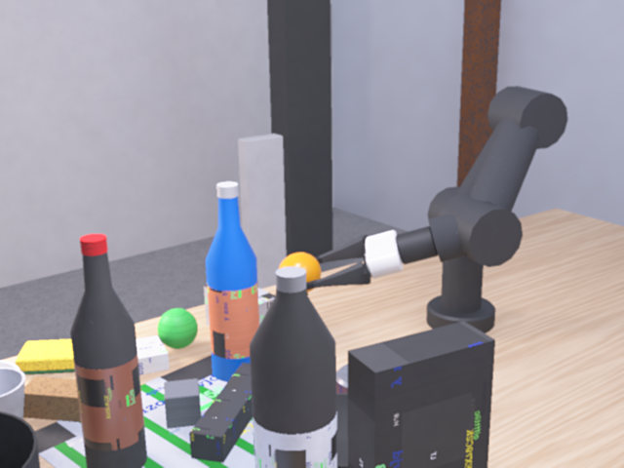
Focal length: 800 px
1. Answer this for the image: the box at pixel (223, 419) closer to the camera than the sponge at pixel (46, 357)?
(A) Yes (B) No
(A) Yes
2. Distance from the sponge at pixel (46, 357) to the bottle at pixel (293, 381)?
(A) 1.09 metres (B) 0.36 metres (C) 0.63 metres
(C) 0.63 metres
3. Need to know the nearer one: the bottle at pixel (293, 381) or the spot at pixel (547, 396).
(A) the bottle at pixel (293, 381) (B) the spot at pixel (547, 396)
(A) the bottle at pixel (293, 381)
